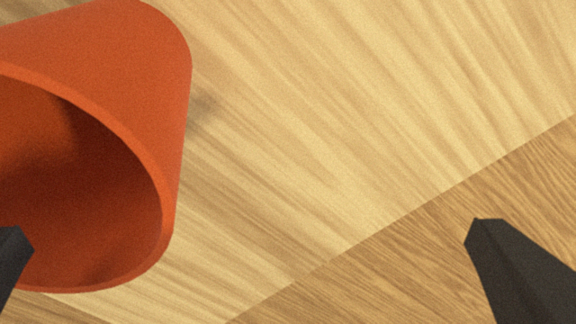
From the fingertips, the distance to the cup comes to 9 centimetres.
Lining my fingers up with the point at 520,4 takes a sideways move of 11 centimetres right.
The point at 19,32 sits 7 centimetres from the gripper's fingertips.
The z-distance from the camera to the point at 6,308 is 27 centimetres.
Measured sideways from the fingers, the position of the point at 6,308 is 19 centimetres left.
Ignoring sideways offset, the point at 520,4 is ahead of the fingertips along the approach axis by 10 centimetres.
